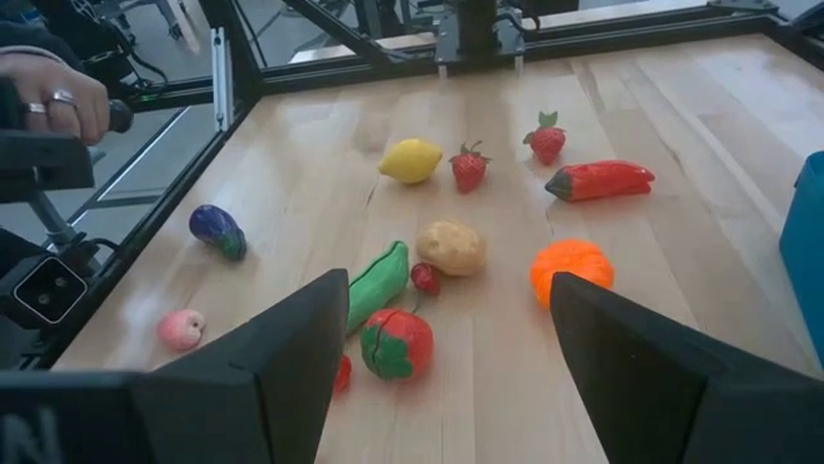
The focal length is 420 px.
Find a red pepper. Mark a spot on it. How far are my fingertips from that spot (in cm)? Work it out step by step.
Where the fingertips would meet: at (451, 300), depth ≈ 10.9 cm
Red pepper: at (610, 178), depth ≈ 34.7 cm
Ahead = object depth − fingertip depth = 34.7 − 10.9 = 23.8 cm
Right of the fingertips ≈ 15.7 cm
Down from the fingertips ≈ -6.1 cm
Distance = √(ahead² + right² + down²) = √(23.8² + 15.7² + (-6.1)²) = 29.2 cm
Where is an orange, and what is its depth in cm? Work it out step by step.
Position in the image: (573, 255)
Opposite edges: (532, 282), (605, 257)
Size in the image = √((605 − 532)² + (282 − 257)²) = 77 px
Actual size ≈ 4.9 cm
Depth = focal length × actual size ÷ size in the image = 420 × 4.9 ÷ 77 = 26.7 cm
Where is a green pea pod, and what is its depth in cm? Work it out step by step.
Position in the image: (379, 284)
Opposite edges: (362, 273), (388, 302)
Size in the image = √((388 − 362)² + (302 − 273)²) = 39 px
Actual size ≈ 2.8 cm
Depth = focal length × actual size ÷ size in the image = 420 × 2.8 ÷ 39 = 30.2 cm
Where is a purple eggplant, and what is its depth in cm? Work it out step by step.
Position in the image: (213, 226)
Opposite edges: (212, 243), (230, 217)
Size in the image = √((230 − 212)² + (243 − 217)²) = 32 px
Actual size ≈ 2.9 cm
Depth = focal length × actual size ÷ size in the image = 420 × 2.9 ÷ 32 = 38.1 cm
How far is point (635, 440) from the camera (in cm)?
7.2
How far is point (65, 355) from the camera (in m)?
0.334
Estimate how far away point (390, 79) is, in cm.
63.7
